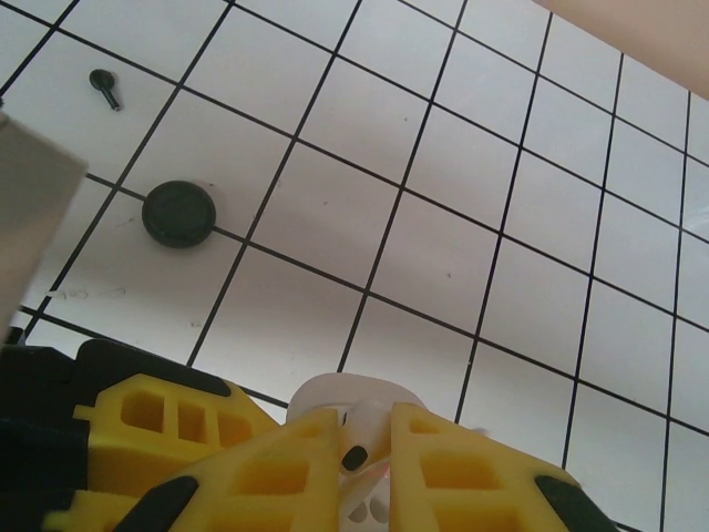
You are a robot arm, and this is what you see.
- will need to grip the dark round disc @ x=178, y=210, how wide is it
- about 5 centimeters
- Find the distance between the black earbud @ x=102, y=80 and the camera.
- about 33 centimeters
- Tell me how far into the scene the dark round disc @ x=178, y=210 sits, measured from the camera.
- about 30 centimeters
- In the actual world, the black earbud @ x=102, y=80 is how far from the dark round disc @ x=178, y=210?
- about 12 centimeters
